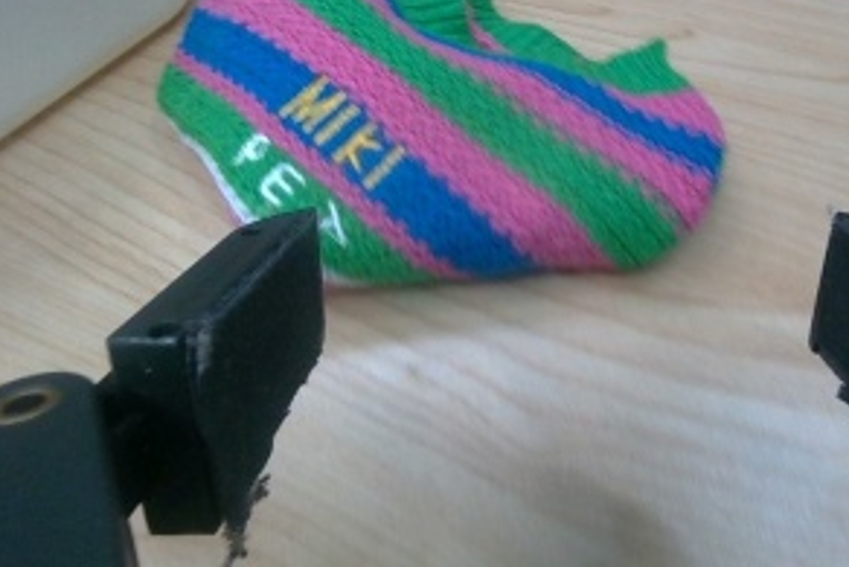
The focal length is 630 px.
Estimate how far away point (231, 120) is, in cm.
16.0
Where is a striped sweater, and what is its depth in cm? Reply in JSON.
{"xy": [452, 111], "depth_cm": 15.9}
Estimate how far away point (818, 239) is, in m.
0.179
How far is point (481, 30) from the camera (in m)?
0.215
